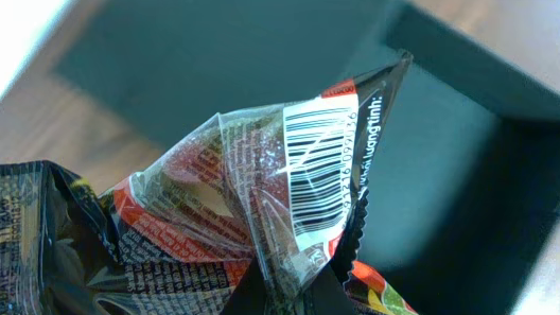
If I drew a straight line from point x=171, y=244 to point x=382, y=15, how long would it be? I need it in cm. It's about 22 cm.
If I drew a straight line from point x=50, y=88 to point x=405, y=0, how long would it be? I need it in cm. It's about 33 cm.
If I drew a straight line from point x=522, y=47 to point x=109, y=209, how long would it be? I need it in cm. It's about 39 cm.
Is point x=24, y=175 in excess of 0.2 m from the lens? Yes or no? no
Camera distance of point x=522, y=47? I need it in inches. The depth is 13 in.
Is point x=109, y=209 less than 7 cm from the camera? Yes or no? no
